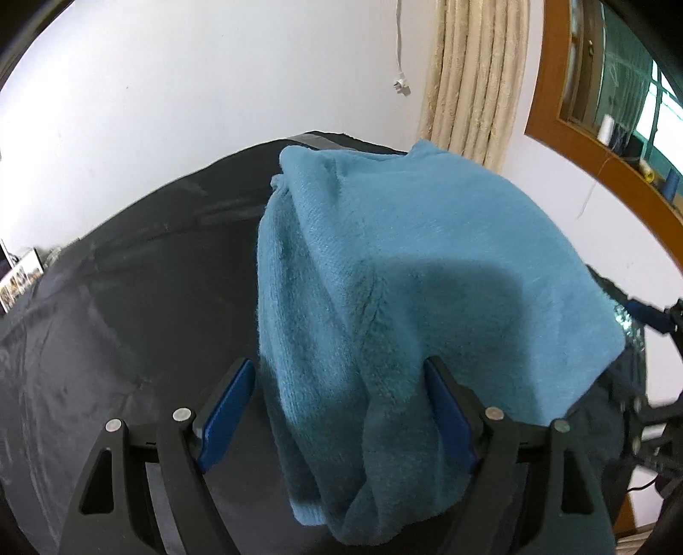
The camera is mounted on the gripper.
Looking at this photo, what's the depth of the spot at pixel x=471, y=265?
Options: 549 millimeters | 144 millimeters | 281 millimeters
144 millimeters

Estimate depth: the black cloth-covered counter at x=127, y=299.
Options: 85 millimeters | 187 millimeters | 411 millimeters | 39 millimeters
187 millimeters

Could you check which is nearer to the camera, the blue fleece garment at x=409, y=273 or the spot at pixel x=461, y=104?
Options: the spot at pixel x=461, y=104 | the blue fleece garment at x=409, y=273
the blue fleece garment at x=409, y=273

Give me the range from the camera to the spot at pixel x=178, y=245.
Options: 30 millimeters | 60 millimeters | 233 millimeters | 118 millimeters
233 millimeters

